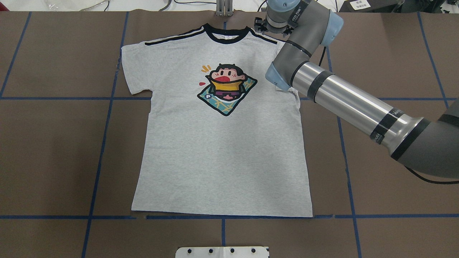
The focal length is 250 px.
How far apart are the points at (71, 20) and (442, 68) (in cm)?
147.0
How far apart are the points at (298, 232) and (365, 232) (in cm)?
20.3
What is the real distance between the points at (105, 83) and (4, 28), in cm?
49.4
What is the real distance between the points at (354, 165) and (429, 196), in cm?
24.4
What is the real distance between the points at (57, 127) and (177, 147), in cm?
41.8
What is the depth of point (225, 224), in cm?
75.2
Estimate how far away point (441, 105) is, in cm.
89.9
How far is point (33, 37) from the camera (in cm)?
98.2
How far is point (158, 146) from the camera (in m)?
0.830
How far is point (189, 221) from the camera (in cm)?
75.1
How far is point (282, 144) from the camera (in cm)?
84.0
